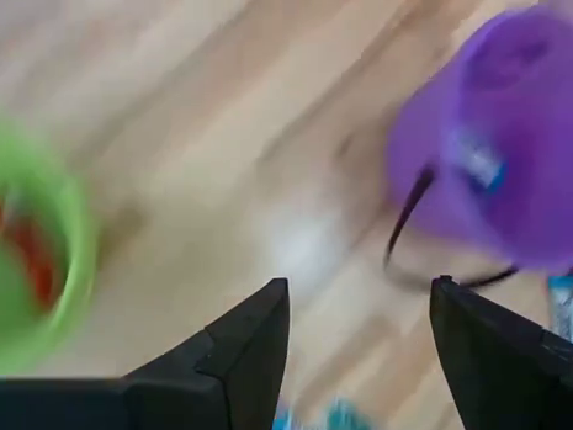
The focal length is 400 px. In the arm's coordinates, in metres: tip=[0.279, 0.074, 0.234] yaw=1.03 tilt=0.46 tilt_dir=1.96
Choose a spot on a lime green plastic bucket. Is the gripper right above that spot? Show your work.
Lime green plastic bucket: at (77, 247)
Where the gripper would land: (257, 253)
Gap right in the image ~ -0.107 m
Gap up in the image ~ 0.011 m
Image right, in the arm's axes = (cos(yaw), sin(yaw)) = (cos(1.03), sin(1.03)) = (0.515, 0.857)
Image up, in the arm's axes = (-sin(yaw), cos(yaw)) = (-0.857, 0.515)
Move = gap right * image right + gap up * image up = -0.107 * (0.515, 0.857) + 0.011 * (-0.857, 0.515) = (-0.065, -0.086) m
Target = tip + move = (0.279, 0.074) + (-0.065, -0.086) = (0.214, -0.012) m
Distance to move = sqrt((-0.065)**2 + (-0.086)**2) = 0.108 m
Lined up (within 0.02 m)? 0.108 >= 0.02, so no
